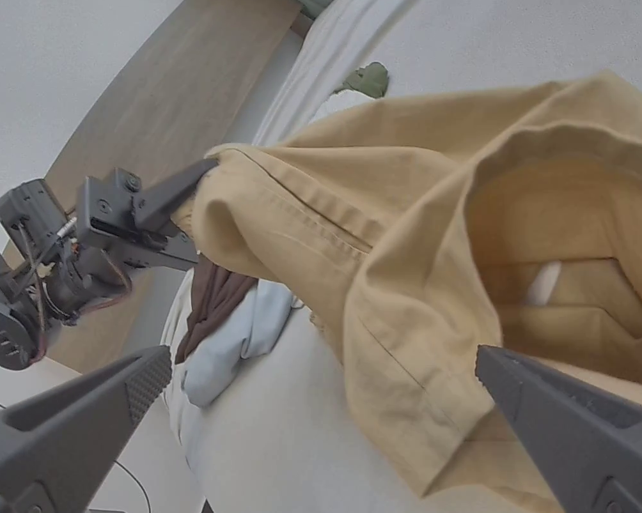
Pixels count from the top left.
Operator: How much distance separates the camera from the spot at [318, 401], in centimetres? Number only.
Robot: 28.9
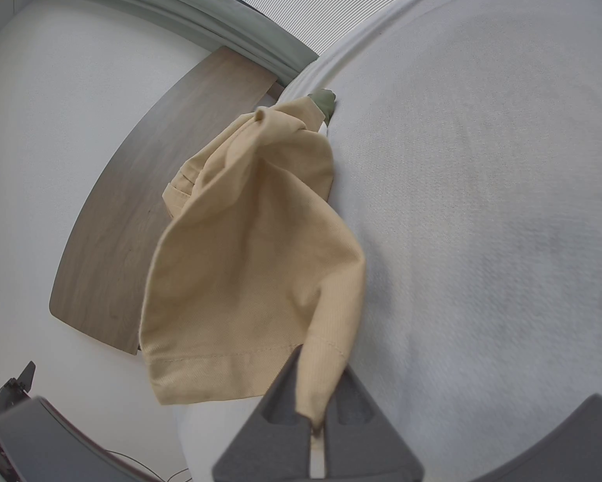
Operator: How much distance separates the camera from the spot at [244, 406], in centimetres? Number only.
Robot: 13.9
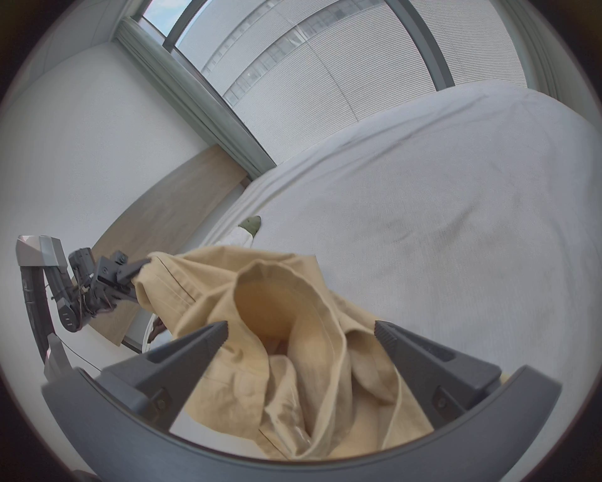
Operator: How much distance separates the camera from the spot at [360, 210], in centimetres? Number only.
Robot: 25.4
